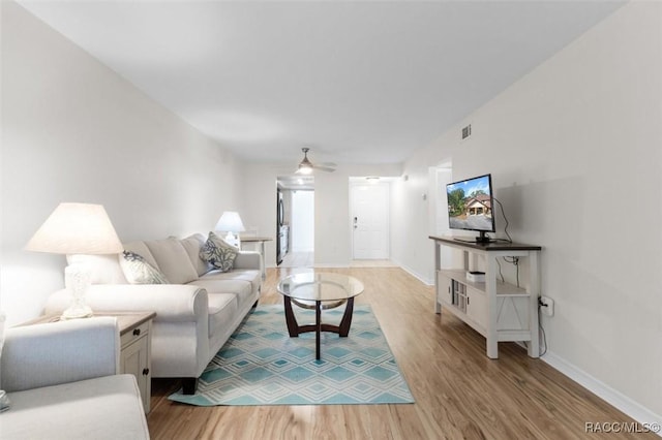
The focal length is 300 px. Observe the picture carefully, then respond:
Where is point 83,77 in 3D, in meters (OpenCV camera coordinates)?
(-1.82, -1.04, 2.23)

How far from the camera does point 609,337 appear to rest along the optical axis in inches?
74.4

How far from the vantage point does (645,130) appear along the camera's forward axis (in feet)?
5.53

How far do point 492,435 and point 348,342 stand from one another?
1378 mm

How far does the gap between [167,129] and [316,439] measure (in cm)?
335

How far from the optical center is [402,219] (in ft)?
22.2

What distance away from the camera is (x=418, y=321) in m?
3.31

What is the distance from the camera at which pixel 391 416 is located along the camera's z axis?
5.69ft

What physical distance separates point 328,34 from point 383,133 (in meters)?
2.51

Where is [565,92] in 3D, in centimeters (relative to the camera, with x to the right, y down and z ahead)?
(171, -93, 223)

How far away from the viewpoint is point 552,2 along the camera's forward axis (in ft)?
5.72

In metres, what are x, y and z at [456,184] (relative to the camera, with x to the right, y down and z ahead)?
(1.31, -0.37, 3.16)

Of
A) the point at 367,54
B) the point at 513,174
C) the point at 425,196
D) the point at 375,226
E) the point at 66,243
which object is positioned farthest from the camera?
the point at 375,226

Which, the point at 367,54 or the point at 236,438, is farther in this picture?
the point at 367,54

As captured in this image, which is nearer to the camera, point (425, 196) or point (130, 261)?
point (130, 261)

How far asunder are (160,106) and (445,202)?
426 cm

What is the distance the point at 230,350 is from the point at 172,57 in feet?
7.82

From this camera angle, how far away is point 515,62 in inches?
94.8

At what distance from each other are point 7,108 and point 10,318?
1.19 m

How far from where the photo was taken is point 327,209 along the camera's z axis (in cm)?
680

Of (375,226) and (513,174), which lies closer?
(513,174)

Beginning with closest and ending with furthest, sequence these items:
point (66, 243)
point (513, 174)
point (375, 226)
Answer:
point (66, 243)
point (513, 174)
point (375, 226)

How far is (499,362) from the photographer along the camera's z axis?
93.7 inches
